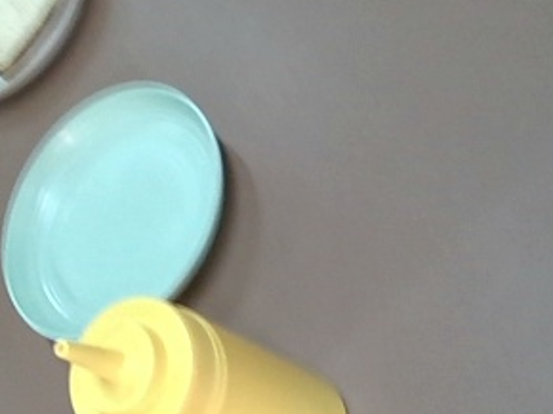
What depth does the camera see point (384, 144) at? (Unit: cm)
46.6 cm

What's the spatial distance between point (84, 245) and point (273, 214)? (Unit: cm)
15.5 cm

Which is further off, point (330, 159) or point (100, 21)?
Point (100, 21)

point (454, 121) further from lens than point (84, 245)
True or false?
False

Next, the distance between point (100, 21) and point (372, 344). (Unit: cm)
39.6 cm

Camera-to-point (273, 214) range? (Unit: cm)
48.2 cm

